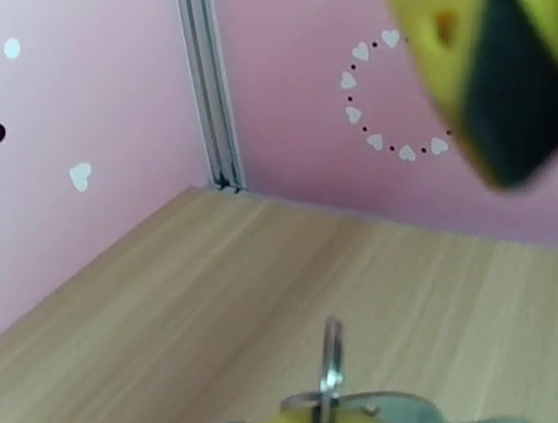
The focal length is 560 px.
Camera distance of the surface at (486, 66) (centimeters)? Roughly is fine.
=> 6
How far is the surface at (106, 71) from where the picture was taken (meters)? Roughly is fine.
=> 0.68
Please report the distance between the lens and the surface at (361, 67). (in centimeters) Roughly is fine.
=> 69
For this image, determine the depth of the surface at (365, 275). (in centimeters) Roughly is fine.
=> 59
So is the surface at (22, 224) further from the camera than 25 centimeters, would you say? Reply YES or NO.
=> YES
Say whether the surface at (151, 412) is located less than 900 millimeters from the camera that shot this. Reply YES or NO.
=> YES
